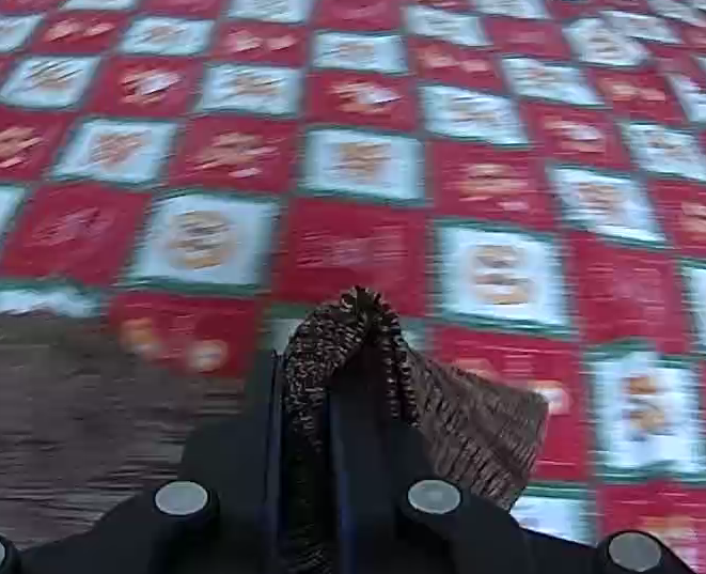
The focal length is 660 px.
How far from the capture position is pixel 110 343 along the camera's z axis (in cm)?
34.4

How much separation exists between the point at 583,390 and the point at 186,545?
13.09 inches

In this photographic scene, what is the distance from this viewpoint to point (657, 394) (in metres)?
0.363

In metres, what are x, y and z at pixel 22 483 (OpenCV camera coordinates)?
(-0.156, 0.101, 0.280)

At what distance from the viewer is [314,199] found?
0.446m

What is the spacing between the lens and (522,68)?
61.9 centimetres

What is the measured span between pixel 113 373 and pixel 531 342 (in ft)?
0.783

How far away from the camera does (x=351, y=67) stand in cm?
58.1

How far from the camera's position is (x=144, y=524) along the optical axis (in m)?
0.070

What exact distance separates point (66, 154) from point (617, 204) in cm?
43.3

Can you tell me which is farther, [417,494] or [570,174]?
[570,174]

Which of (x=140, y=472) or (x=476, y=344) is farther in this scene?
(x=476, y=344)

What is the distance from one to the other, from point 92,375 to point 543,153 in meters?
0.383

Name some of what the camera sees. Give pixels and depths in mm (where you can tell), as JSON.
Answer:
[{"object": "sleeve", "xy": [396, 404]}, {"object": "bed", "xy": [396, 126], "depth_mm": 518}]

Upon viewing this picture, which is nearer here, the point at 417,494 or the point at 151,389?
the point at 417,494

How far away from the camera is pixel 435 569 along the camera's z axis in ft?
0.232

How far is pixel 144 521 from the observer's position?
7.1 centimetres

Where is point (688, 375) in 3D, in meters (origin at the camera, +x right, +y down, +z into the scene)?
(0.212, 0.061, 0.375)
